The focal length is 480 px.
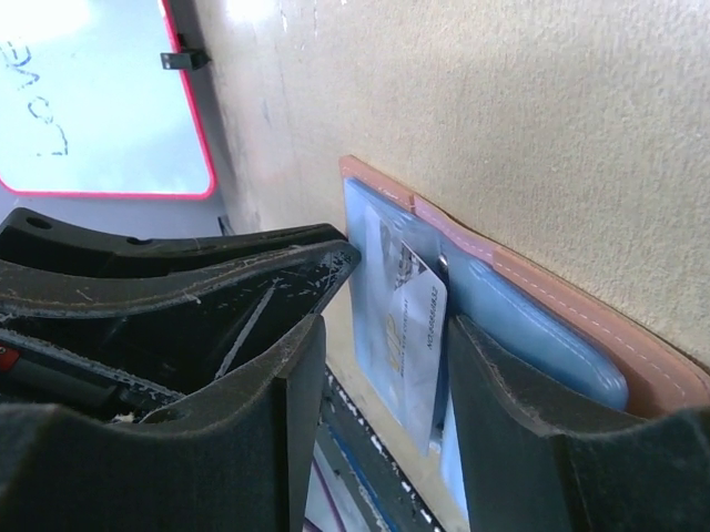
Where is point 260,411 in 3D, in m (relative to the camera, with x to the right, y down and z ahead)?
(-0.015, 0.024, 0.079)

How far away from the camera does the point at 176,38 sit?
0.43 meters

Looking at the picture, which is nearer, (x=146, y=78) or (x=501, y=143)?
(x=501, y=143)

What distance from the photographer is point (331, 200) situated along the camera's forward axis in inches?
9.40

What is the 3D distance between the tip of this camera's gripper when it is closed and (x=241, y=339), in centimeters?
6.3

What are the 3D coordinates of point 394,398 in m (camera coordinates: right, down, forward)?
(0.017, 0.055, 0.199)

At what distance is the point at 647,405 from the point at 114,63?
50.3 centimetres

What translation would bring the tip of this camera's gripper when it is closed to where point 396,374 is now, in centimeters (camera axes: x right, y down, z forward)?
(0.7, 2.5, 4.1)

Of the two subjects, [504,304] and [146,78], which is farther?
[146,78]

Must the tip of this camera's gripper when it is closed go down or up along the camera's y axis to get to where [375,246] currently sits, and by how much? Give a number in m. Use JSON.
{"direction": "up", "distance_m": 0.025}

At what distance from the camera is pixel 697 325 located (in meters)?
0.08

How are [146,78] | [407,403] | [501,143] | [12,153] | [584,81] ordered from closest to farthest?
1. [584,81]
2. [501,143]
3. [407,403]
4. [146,78]
5. [12,153]

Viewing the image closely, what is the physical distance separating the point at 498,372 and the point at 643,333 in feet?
0.09

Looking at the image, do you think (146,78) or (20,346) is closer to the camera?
(20,346)

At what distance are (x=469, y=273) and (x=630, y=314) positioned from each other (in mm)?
47

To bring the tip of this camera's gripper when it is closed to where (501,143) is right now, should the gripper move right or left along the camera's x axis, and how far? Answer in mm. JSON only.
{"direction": "right", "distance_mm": 24}

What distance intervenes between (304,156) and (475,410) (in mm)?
186

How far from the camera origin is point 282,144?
0.29m

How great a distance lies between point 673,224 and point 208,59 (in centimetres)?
43.9

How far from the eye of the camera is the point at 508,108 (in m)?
0.10

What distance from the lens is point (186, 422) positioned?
0.07m

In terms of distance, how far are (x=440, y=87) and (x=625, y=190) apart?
0.06 meters

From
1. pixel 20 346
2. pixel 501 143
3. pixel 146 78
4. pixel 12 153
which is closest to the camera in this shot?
pixel 501 143

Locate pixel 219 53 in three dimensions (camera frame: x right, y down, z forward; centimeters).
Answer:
(-10.6, -16.7, 38.8)

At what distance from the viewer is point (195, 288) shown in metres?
0.17

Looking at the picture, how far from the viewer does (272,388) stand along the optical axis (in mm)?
89

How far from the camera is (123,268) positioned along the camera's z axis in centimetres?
18.4
